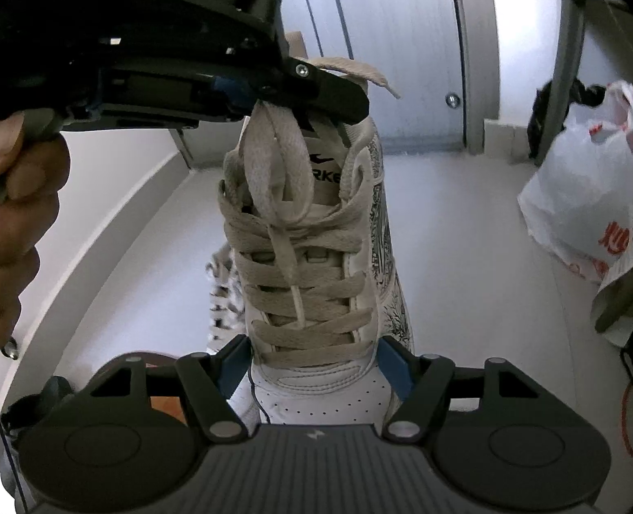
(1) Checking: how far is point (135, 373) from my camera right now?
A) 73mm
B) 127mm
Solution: A)
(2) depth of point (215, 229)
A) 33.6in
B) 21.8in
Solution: B)
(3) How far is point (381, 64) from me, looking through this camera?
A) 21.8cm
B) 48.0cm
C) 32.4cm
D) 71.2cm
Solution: B)
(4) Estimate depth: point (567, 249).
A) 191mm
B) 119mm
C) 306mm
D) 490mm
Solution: C)
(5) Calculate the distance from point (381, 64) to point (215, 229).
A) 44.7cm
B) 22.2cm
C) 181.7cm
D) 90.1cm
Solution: A)
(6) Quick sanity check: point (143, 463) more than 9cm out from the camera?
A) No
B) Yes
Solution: A)
